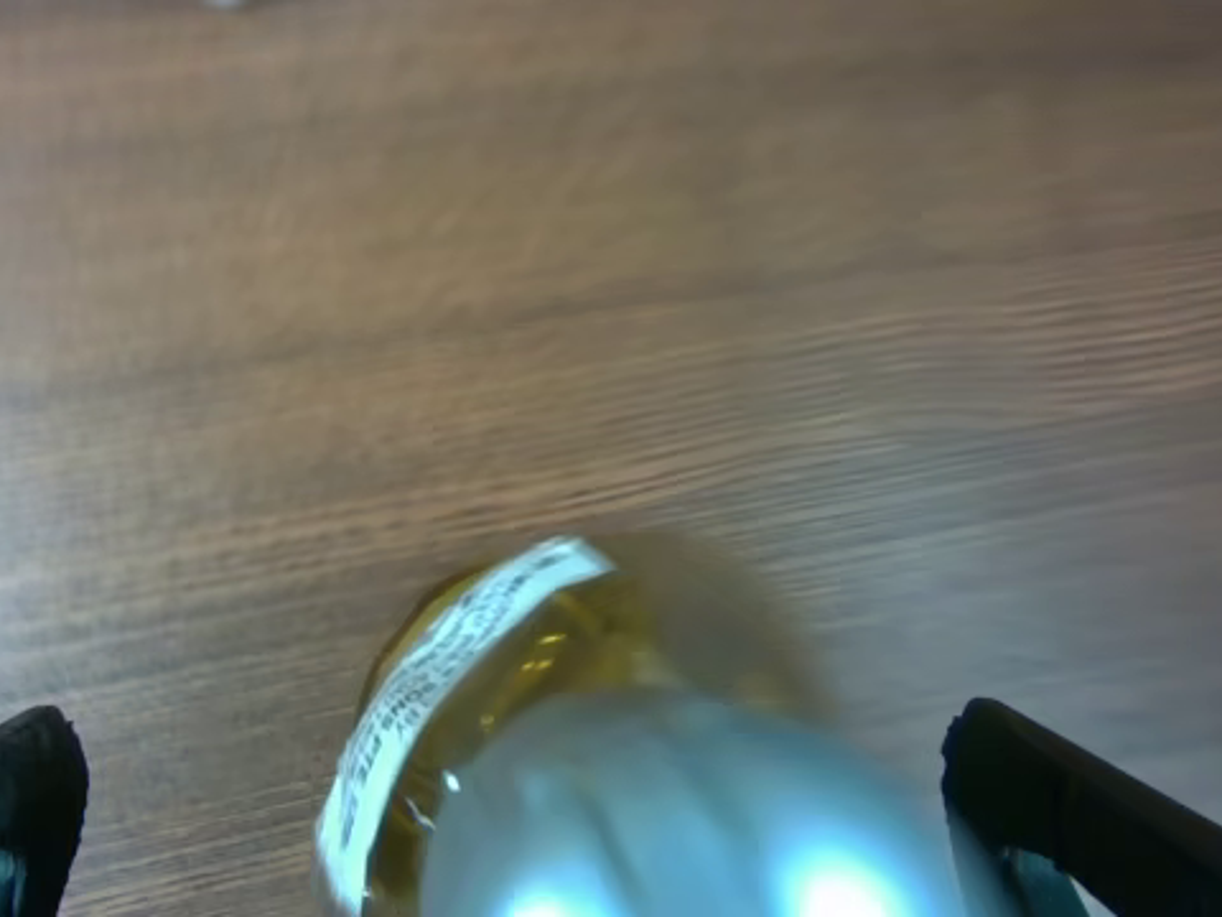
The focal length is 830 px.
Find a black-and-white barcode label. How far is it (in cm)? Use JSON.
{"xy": [561, 561], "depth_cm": 20.6}
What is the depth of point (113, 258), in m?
0.208
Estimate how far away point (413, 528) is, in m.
0.204
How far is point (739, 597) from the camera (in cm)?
21.0
